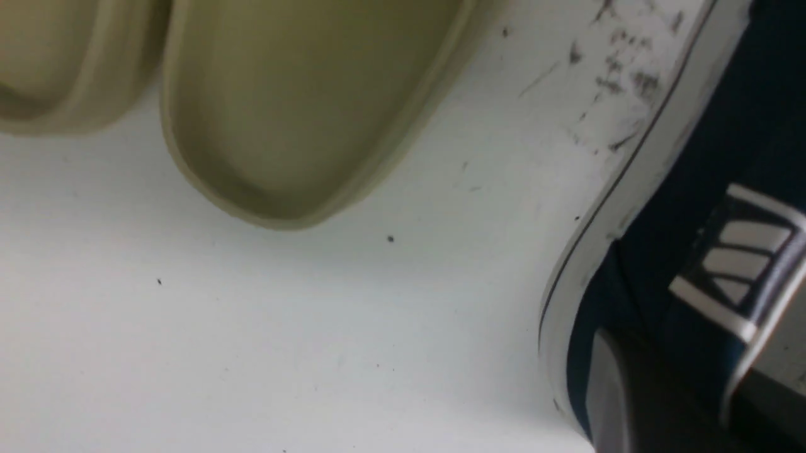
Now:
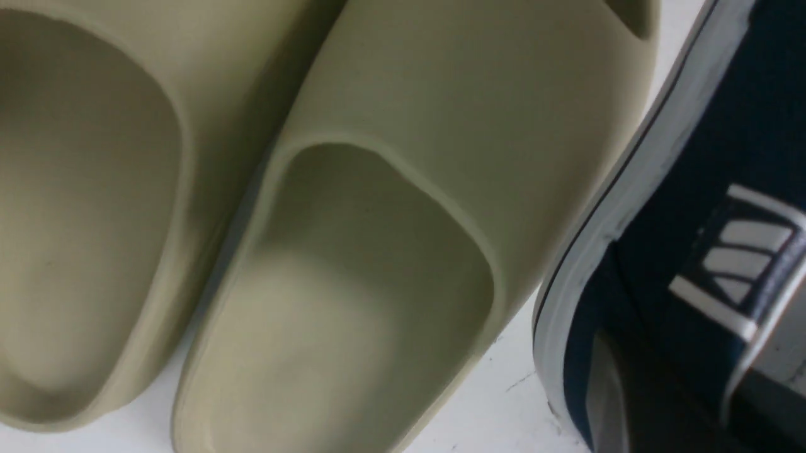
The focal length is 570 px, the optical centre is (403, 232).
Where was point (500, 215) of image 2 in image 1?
out of view
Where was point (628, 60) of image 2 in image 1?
out of view
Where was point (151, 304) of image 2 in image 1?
out of view
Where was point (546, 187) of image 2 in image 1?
out of view
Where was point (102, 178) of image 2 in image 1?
out of view
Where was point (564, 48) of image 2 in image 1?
out of view
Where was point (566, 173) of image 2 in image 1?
out of view
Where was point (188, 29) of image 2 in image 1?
out of view
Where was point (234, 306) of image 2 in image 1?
out of view
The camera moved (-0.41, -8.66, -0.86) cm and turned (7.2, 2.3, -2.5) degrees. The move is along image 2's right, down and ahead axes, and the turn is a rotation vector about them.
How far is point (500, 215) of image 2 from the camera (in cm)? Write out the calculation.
In image 1: out of view, so can't triangulate
Depth ≈ 15.2 cm
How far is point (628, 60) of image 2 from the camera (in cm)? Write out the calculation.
In image 1: out of view, so can't triangulate
Depth ≈ 18.5 cm
